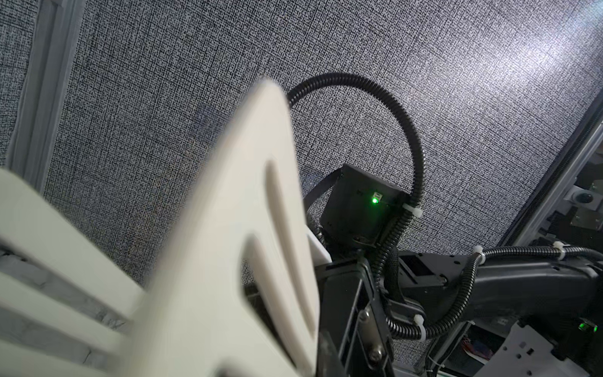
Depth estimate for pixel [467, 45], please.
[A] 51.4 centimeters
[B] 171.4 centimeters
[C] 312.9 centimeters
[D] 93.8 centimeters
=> A
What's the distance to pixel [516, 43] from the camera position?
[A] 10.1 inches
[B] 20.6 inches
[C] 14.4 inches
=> B
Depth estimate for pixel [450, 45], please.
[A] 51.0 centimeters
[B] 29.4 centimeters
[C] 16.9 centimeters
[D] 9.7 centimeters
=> A
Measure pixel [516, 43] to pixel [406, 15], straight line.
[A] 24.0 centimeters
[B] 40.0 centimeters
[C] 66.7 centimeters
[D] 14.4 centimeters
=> A
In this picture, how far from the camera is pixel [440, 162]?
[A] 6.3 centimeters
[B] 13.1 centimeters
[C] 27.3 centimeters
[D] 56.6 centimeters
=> D
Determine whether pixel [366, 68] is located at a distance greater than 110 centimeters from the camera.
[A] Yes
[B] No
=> B
